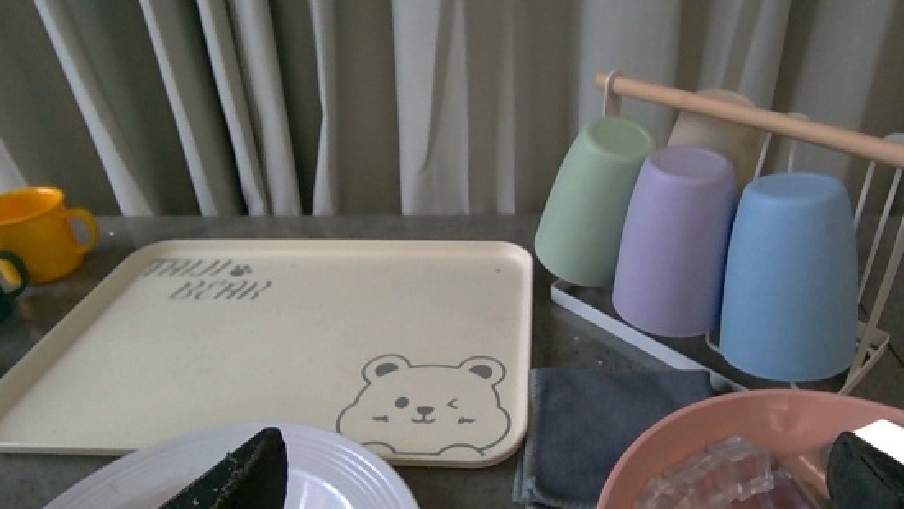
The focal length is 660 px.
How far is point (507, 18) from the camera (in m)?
0.570
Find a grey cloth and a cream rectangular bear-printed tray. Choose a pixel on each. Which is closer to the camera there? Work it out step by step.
Grey cloth: pixel (589, 414), depth: about 41.5 cm
Cream rectangular bear-printed tray: pixel (384, 343), depth: about 50.4 cm
Comparison: 41.5 < 50.4
Closer to the camera: grey cloth
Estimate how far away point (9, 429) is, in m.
0.436
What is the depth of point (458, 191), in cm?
67.0
